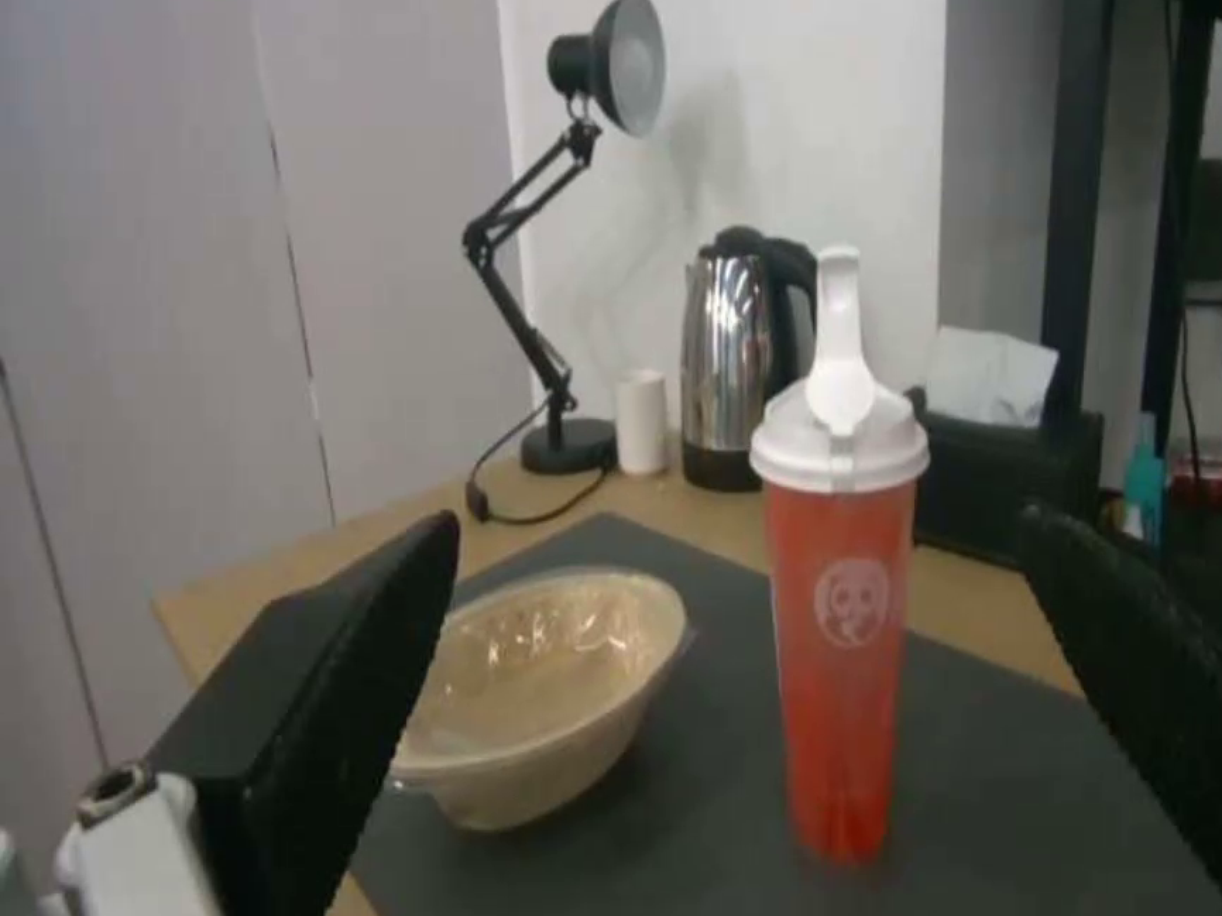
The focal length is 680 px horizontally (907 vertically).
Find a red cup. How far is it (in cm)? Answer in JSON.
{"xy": [840, 542], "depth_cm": 32.4}
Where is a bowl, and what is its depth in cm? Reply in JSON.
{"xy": [548, 669], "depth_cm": 49.3}
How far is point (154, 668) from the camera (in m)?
1.19
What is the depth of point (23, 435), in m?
1.05
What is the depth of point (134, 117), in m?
1.05
